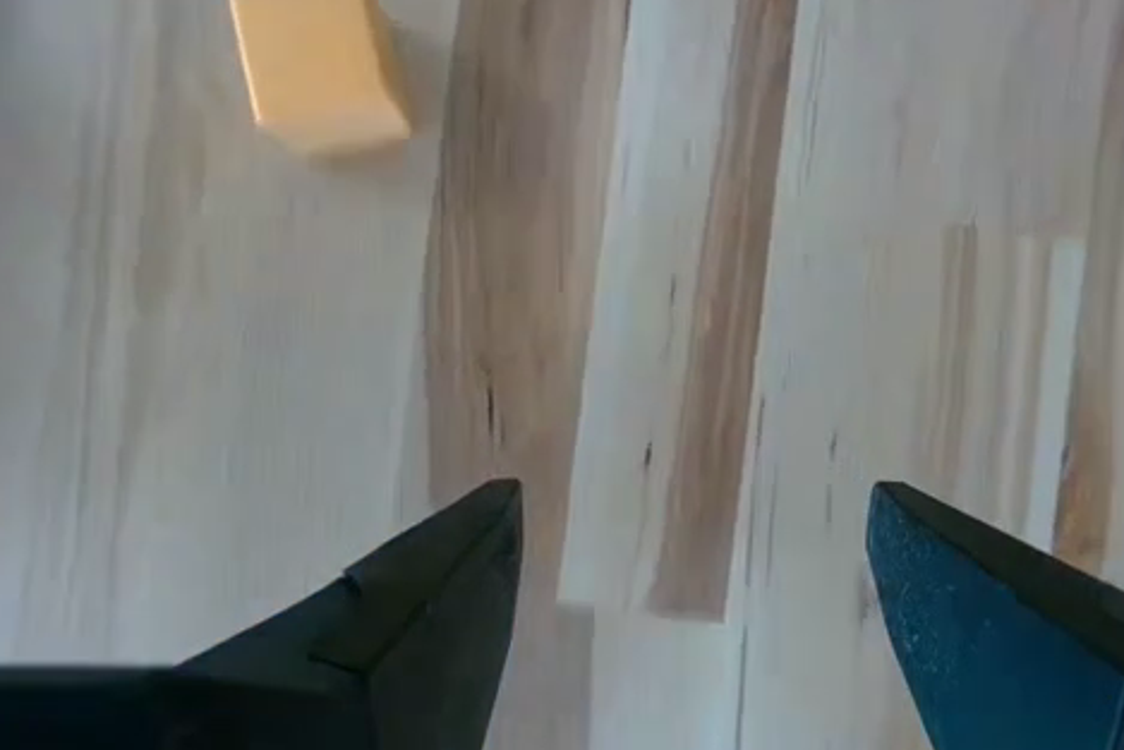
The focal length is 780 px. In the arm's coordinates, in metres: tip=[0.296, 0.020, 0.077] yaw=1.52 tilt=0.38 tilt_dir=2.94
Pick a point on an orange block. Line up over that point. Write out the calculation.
Orange block: pixel (317, 87)
Going straight down, the gripper lands at: (658, 470)
Offset right in the image ≈ -0.076 m
Offset up in the image ≈ 0.084 m
Image right, in the arm's axes = (cos(yaw), sin(yaw)) = (cos(1.52), sin(1.52)) = (0.051, 0.999)
Image up, in the arm's axes = (-sin(yaw), cos(yaw)) = (-0.999, 0.051)
Move = offset right × image right + offset up × image up = -0.076 × (0.051, 0.999) + 0.084 × (-0.999, 0.051) = (-0.088, -0.072) m
Target = tip + move = (0.296, 0.020) + (-0.088, -0.072) = (0.208, -0.052) m
Distance to move = √((-0.088)² + (-0.072)²) = 0.114 m
Already lined up (within 0.02 m)? 0.114 ≥ 0.02, so no
